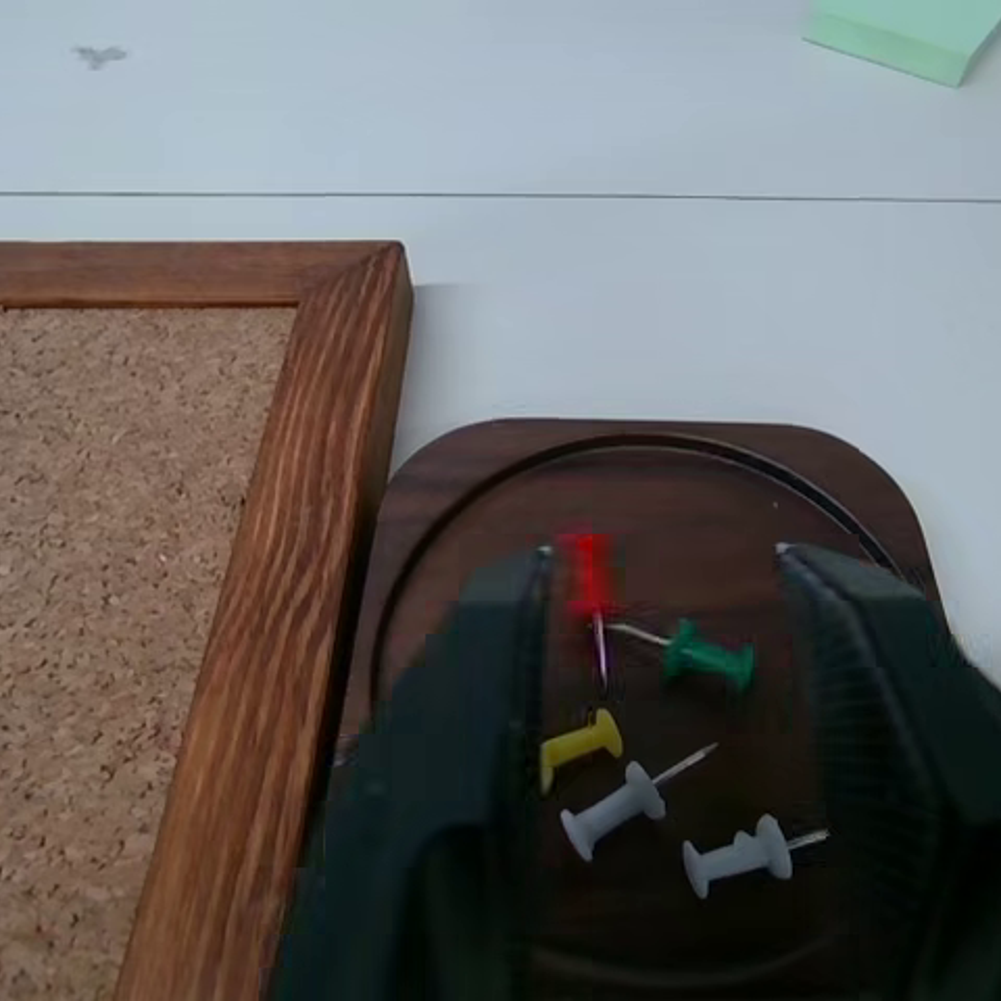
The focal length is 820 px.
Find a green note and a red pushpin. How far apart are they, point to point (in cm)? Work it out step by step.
Green note: at (933, 40), depth ≈ 24.4 cm
Red pushpin: at (589, 547), depth ≈ 14.4 cm
Difference across the image ≈ 18.1 cm
Depth difference = 24.4 - 14.4 = 10.0 cm
Total distance = √(difference across the image² + depth difference²) = √(18.1² + 10.0²) = 20.7 cm
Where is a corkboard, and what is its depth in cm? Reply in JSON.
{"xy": [94, 432], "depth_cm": 15.0}
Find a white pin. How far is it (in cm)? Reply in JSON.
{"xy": [637, 797], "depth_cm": 12.0}
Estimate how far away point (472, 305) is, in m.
0.191
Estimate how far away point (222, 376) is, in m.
0.158
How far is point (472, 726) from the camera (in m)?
0.065
